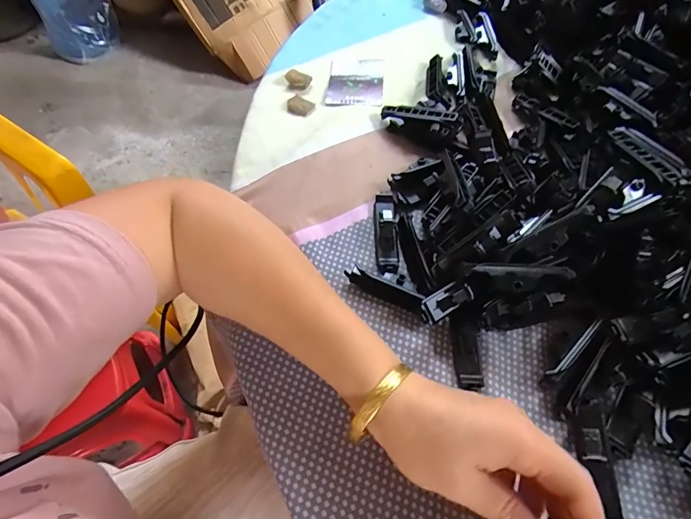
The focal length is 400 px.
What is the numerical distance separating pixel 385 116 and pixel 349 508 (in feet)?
1.13

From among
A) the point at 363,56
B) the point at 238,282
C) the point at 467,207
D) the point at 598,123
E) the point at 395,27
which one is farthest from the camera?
the point at 395,27

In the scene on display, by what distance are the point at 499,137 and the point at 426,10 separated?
0.27 meters

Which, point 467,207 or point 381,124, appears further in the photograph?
point 381,124

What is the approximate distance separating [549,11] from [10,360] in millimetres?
604

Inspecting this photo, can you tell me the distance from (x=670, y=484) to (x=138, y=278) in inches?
14.26

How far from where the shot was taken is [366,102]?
1.417 ft

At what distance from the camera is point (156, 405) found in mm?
873

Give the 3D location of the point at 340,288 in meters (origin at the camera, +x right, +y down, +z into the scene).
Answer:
(-0.004, 0.023, 0.321)

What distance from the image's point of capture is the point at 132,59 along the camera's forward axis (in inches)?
77.00

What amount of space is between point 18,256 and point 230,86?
1.93 metres

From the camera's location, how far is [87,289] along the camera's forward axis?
0.22 m

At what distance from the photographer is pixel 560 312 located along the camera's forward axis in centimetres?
31.0

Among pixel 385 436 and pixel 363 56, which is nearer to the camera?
pixel 385 436

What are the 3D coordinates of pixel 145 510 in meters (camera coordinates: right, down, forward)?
(-0.164, 0.205, 0.329)

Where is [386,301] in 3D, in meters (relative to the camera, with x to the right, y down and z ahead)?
(0.032, 0.033, 0.316)

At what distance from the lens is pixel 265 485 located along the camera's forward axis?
292mm

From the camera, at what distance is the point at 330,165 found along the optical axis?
37.8cm

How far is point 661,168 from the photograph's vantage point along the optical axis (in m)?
0.31

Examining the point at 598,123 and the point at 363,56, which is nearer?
the point at 598,123

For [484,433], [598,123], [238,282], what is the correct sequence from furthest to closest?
[598,123], [238,282], [484,433]

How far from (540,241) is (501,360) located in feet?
0.30

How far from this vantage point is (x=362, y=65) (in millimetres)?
471
